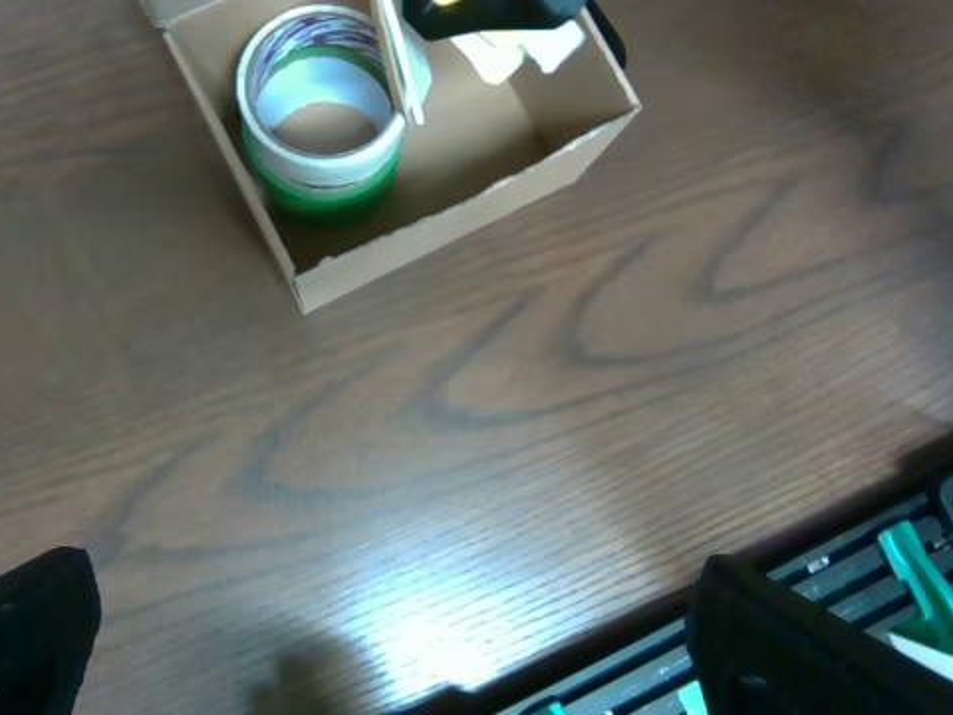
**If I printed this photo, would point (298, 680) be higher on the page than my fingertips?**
no

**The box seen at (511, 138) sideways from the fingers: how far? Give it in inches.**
3.0 inches right

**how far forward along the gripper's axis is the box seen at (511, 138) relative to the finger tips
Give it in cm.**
36.1 centimeters

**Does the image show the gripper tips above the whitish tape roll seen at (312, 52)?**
no

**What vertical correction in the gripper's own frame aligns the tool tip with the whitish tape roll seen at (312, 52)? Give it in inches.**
2.7 inches up

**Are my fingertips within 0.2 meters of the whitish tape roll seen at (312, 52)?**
no

